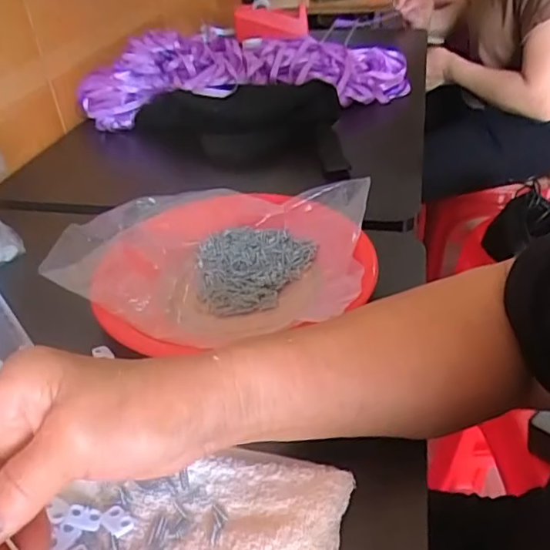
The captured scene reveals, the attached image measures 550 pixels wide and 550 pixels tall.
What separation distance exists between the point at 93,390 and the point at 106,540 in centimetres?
10.5

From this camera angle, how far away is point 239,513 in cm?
29.3

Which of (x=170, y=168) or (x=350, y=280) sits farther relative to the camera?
(x=170, y=168)

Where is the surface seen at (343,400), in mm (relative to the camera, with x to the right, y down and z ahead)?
(36, 66, 294)

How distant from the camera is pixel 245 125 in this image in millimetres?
706

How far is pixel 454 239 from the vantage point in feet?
4.365

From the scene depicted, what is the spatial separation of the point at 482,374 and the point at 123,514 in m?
0.212

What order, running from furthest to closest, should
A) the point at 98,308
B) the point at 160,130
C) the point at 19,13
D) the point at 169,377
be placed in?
the point at 160,130, the point at 19,13, the point at 98,308, the point at 169,377

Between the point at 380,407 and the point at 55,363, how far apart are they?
16.9cm

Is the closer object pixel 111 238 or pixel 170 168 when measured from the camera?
pixel 111 238

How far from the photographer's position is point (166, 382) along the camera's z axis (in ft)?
0.819

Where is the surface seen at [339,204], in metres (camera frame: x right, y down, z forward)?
(0.060, -0.066, 0.518)

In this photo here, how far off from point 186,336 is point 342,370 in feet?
0.557

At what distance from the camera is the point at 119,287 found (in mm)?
442

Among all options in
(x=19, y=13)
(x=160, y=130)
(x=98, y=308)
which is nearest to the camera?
(x=98, y=308)

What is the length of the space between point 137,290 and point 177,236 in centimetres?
9.0

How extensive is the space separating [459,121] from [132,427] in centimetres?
116.1

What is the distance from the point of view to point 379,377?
0.299m

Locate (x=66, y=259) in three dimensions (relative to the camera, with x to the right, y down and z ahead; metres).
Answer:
(-0.163, -0.012, 0.434)

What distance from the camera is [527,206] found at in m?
0.940

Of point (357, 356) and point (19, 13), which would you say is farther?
point (19, 13)

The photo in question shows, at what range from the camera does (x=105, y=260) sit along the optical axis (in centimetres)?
44.8

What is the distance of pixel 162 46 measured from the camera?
758 mm
